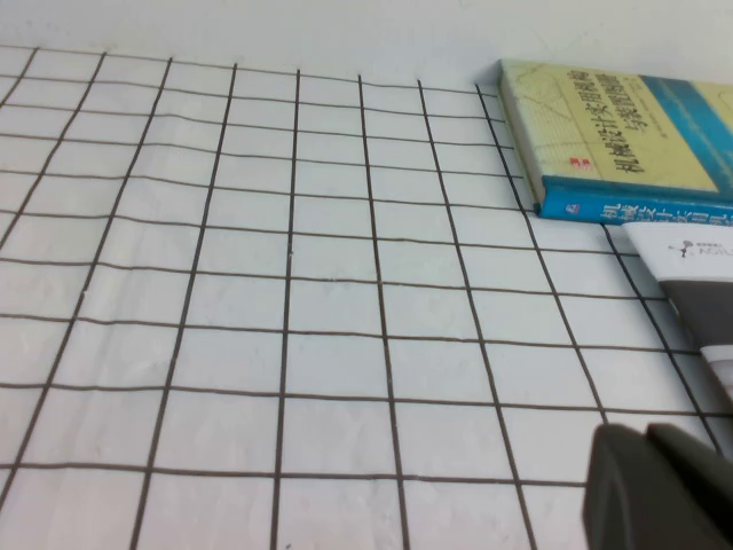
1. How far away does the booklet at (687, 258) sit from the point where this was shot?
about 39.3 centimetres
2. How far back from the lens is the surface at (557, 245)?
about 40.8 centimetres
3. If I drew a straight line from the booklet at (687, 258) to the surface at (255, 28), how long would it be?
about 33.2 centimetres
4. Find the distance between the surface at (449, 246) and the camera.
about 39.5 centimetres
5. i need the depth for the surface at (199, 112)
about 46.0 centimetres
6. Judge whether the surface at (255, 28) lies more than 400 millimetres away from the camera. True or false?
true
